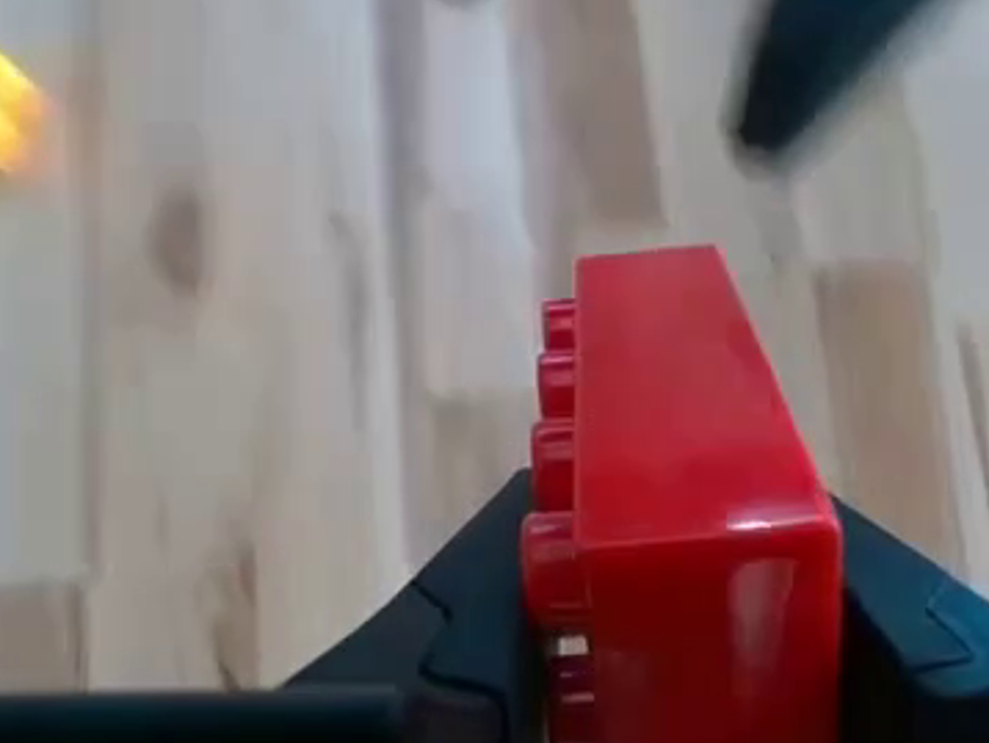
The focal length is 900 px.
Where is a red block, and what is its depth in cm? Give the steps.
Pixel: (680, 545)
Opposite edges: (523, 550), (837, 532)
Span in the image = sqrt((837 - 523)**2 + (550 - 532)**2) = 315 px
Physical span ~ 2.5 cm
Depth = focal length * physical span / span in the image = 900 * 2.5 / 315 = 7.1 cm
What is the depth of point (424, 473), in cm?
26.7
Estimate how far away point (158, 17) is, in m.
0.293
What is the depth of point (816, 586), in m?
0.068
